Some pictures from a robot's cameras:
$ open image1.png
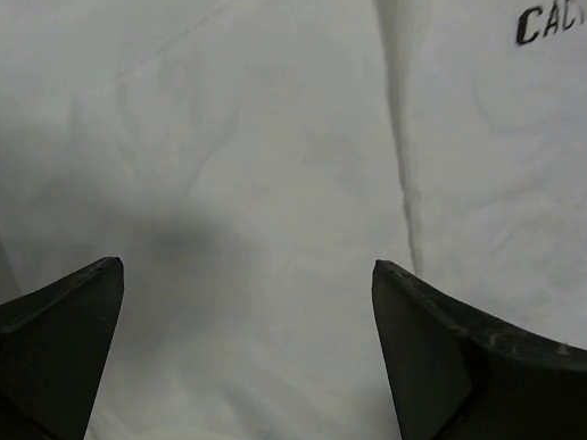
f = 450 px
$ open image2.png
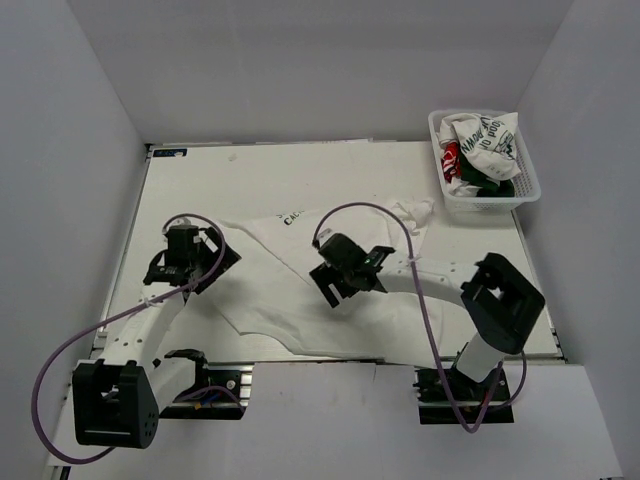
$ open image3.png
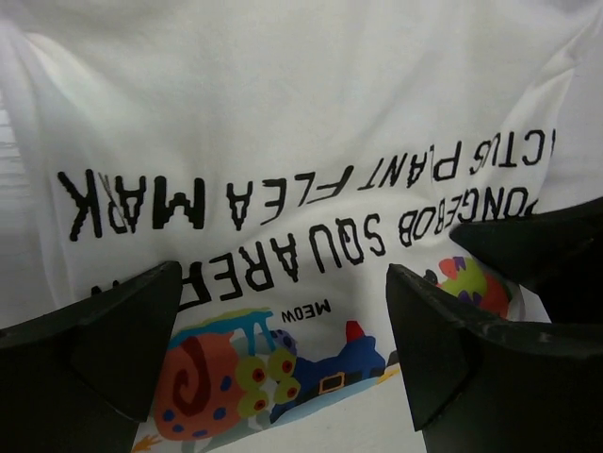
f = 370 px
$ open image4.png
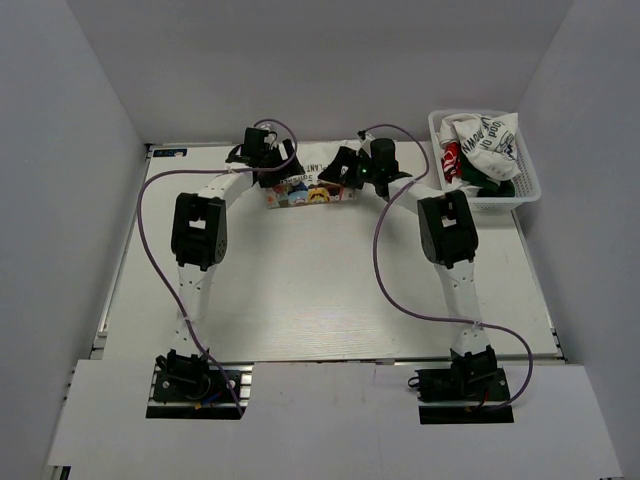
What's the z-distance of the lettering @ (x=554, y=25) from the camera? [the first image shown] 29.6 centimeters
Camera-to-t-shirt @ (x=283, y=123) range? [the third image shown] 14.3 centimeters
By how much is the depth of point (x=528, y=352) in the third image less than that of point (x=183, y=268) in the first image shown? 15.3 centimeters
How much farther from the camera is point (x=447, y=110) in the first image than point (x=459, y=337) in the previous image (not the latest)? 18.9 centimeters
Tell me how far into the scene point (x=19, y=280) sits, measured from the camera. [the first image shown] 17.6 centimeters
